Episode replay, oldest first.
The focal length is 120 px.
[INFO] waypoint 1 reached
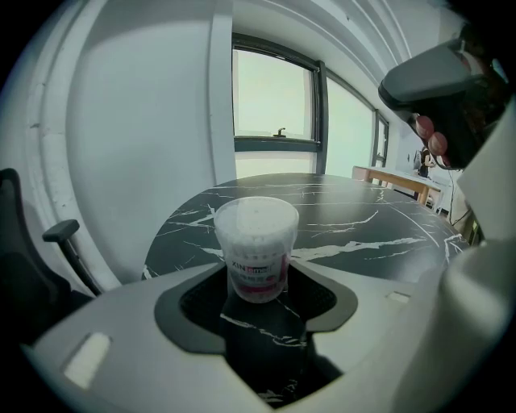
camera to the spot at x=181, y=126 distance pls 0.372 m
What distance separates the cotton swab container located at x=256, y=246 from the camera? 0.074 m
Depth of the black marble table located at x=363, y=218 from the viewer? 0.192 m
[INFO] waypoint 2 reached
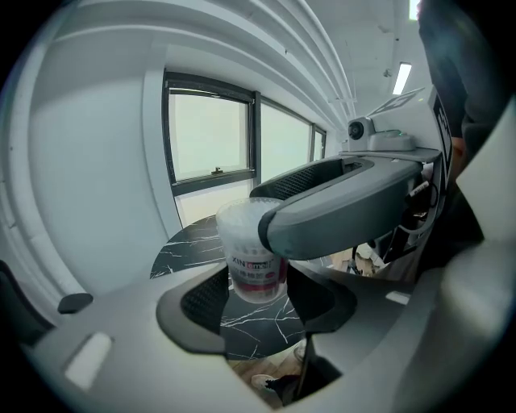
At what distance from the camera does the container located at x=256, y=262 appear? 0.070 m
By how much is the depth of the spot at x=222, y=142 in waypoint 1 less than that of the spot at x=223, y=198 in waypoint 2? 0.759 m
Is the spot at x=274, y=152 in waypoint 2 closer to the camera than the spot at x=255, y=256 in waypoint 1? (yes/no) no
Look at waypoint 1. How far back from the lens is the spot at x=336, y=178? 0.536 m
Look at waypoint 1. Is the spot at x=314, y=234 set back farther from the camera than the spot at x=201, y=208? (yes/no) no
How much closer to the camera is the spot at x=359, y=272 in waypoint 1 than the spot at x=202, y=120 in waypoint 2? 0.755 m
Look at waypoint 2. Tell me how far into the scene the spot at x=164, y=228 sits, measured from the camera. 0.577 m
